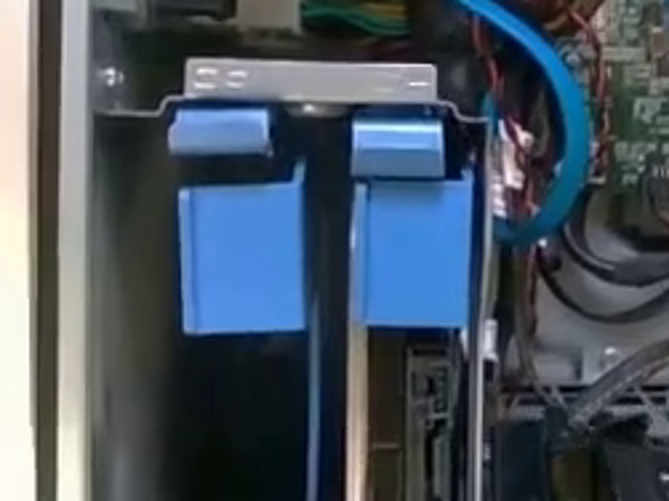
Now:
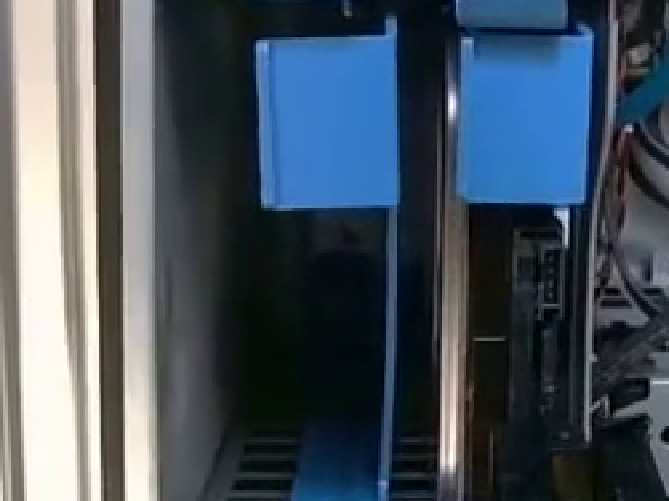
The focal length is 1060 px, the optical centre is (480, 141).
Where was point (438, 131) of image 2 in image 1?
[344, 261]
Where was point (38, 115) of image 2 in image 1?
[9, 228]
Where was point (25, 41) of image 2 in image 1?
out of view
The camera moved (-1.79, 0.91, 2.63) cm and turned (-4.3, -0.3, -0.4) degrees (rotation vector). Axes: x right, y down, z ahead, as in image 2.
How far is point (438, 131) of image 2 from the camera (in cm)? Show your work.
Match in image 1: (344, 261)
Lens distortion: small
Without the rotation = (344, 261) rotated by (4.3, 0.3, 0.4) degrees = (350, 180)
Parallax in x = 350 - 438 = -88 px
Pixels from centre = 350 - 480 = -130 px
Depth = (focal length · move right - pixels from centre · move ahead) / parallax = (1060 · (-1.79) - (-130) · 2.63) / (-88) = (-1897.4 - (-341.9)) / (-88) = -1555.5 / (-88) = 17.7 cm
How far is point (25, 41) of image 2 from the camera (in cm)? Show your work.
Match in image 1: out of view, so can't triangulate
Estimated depth ≈ 30.1 cm
